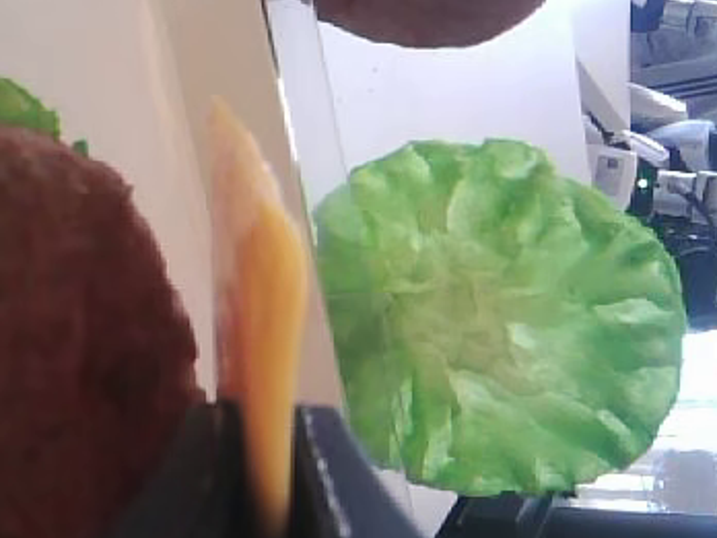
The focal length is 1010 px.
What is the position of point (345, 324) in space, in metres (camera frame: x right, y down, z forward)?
(-0.004, 0.017, 0.309)

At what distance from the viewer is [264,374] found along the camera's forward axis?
0.324 feet

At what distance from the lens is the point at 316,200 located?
0.954 feet

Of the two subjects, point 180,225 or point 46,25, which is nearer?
point 46,25

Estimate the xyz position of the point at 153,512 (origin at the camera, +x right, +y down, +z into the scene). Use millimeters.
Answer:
(-18, 22, 90)

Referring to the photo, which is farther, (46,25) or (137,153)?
(137,153)

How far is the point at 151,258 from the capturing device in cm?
16.2

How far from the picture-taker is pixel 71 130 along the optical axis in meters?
0.21

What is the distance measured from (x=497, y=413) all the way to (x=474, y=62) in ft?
0.69

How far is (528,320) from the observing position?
30.5 centimetres

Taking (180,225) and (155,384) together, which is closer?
(155,384)

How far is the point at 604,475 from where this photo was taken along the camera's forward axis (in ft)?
1.03

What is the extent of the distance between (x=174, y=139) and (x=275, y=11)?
0.138 ft

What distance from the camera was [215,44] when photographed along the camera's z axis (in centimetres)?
24.8

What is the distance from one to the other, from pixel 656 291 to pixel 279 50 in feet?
0.41

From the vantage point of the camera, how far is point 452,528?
0.48 meters

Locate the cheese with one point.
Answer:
(262, 301)
